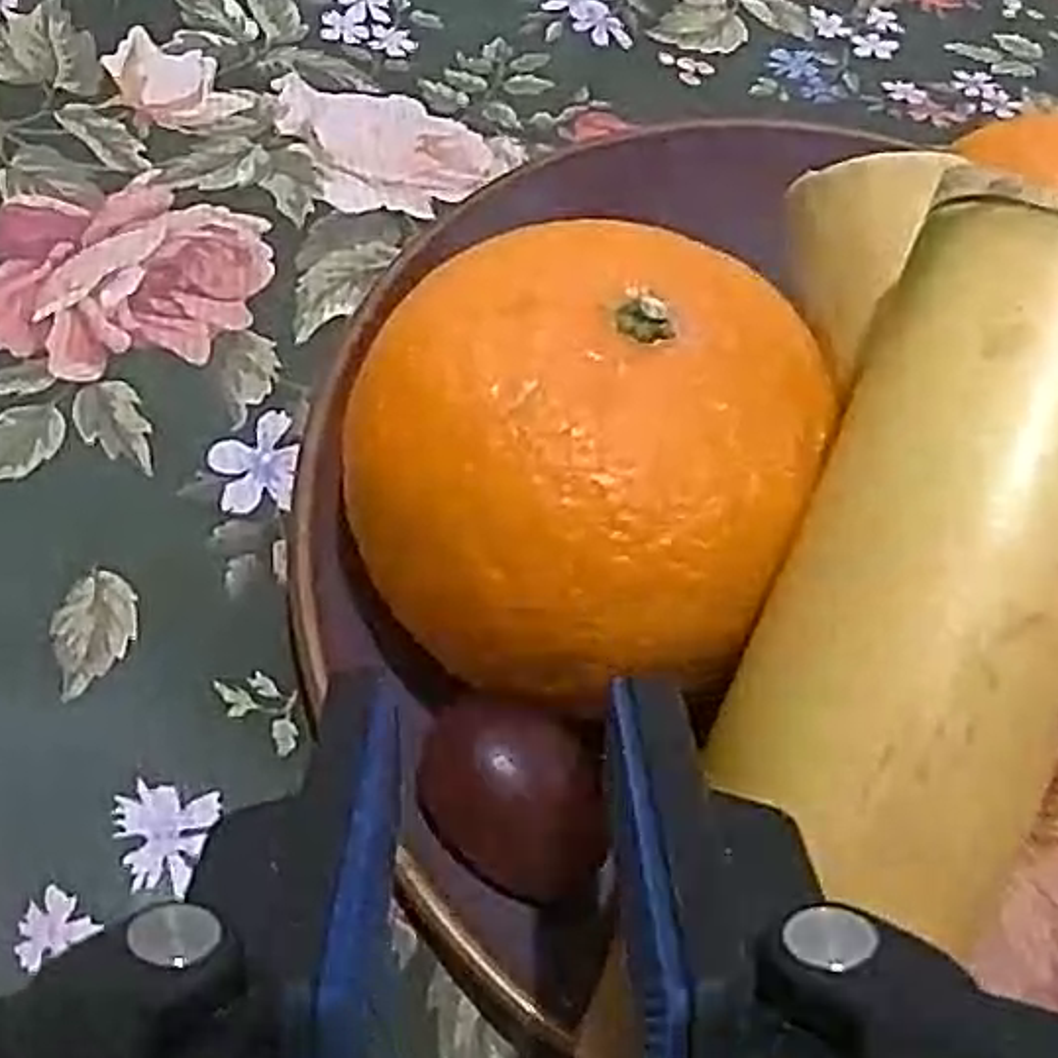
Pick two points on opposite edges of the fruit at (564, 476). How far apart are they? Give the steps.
Actual span ≈ 6.3 cm
Edges: (475, 690), (668, 230)
Span in the image = √((668 - 475)² + (690 - 230)²) = 499 px
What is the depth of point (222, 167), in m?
0.239
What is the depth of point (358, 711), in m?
0.112
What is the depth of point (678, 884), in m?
0.085
